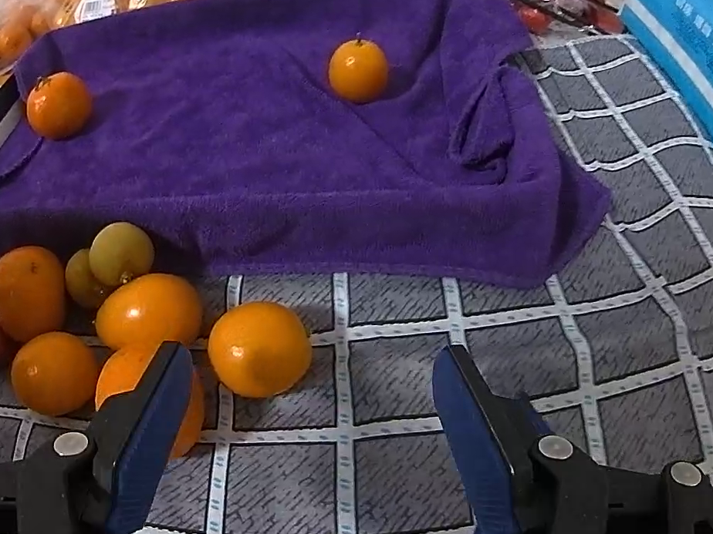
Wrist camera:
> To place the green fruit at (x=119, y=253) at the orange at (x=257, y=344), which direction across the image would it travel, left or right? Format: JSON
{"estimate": "right"}
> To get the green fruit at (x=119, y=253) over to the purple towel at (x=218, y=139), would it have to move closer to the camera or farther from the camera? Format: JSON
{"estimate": "farther"}
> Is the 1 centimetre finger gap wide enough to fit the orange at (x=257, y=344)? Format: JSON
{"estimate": false}
